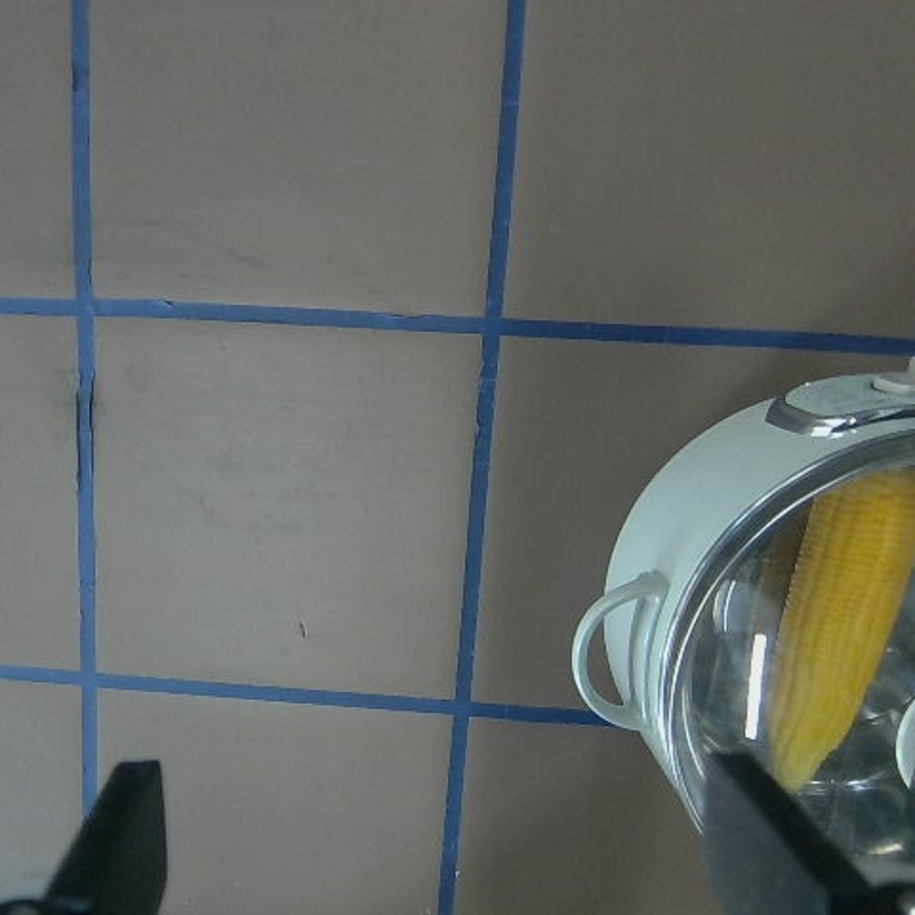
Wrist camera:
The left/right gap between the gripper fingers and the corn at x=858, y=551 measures 23 cm right.
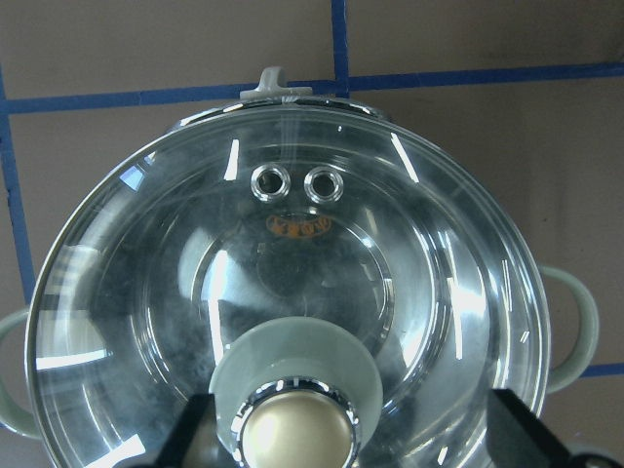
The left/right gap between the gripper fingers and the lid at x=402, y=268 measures 3 cm right.
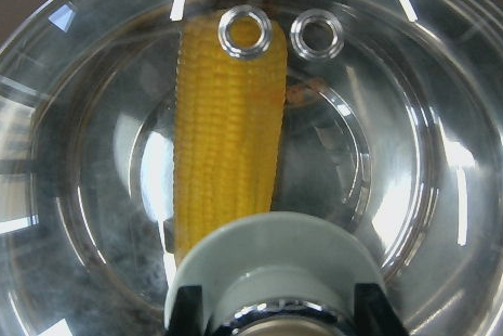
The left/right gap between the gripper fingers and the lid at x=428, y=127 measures 8 cm right.
